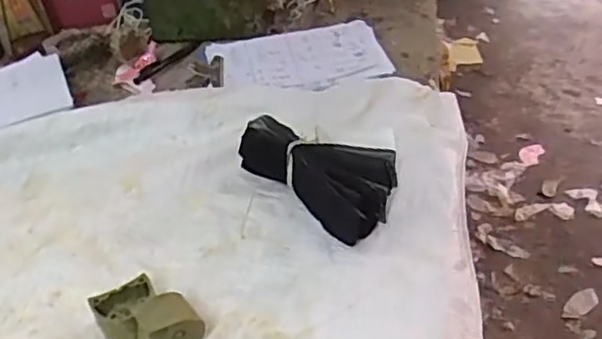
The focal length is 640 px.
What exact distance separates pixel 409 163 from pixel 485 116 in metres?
1.340

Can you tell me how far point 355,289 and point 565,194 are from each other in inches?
48.03

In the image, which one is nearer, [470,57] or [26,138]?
[26,138]

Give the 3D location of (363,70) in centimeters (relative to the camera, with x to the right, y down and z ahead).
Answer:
(6.9, -10.9, 70.8)

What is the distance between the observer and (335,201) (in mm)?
525

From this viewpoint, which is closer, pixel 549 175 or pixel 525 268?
pixel 525 268

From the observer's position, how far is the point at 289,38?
0.796 meters

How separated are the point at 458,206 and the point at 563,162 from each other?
119.2 cm

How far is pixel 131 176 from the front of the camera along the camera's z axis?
592 mm

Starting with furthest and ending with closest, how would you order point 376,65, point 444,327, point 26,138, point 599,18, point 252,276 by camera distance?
point 599,18 → point 376,65 → point 26,138 → point 252,276 → point 444,327

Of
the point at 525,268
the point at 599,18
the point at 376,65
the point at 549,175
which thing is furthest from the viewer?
the point at 599,18

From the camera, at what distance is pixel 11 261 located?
1.766 feet

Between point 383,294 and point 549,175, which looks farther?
point 549,175

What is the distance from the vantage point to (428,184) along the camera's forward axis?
0.563m

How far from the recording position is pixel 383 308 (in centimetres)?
46.5

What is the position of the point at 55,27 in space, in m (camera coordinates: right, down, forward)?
(-0.331, -0.192, 0.880)

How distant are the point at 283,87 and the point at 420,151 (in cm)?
18.2

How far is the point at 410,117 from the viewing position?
2.068 ft

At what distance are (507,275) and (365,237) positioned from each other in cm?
94.5

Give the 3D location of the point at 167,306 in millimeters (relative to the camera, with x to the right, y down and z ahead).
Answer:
(-90, 94, 440)

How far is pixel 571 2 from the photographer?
90.08 inches

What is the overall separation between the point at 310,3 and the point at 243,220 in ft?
1.364

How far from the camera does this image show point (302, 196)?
55.7cm
